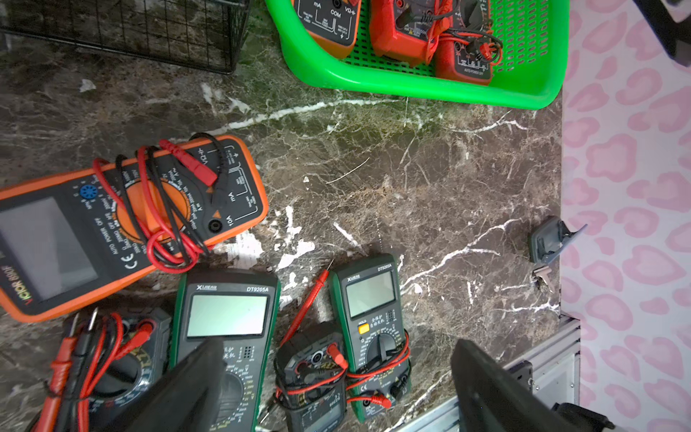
- Suppose a toss meant for the green-edged multimeter near (226, 305) hit the orange multimeter near (73, 249) instead. Did it go wide to the left or right of the target, as seen by the camera? Format: JSON
- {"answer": "left"}
- Cutting the print down the middle and keeping only the left piece, would you still have most of the green-edged multimeter near (226, 305)? Format: JSON
- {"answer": "yes"}
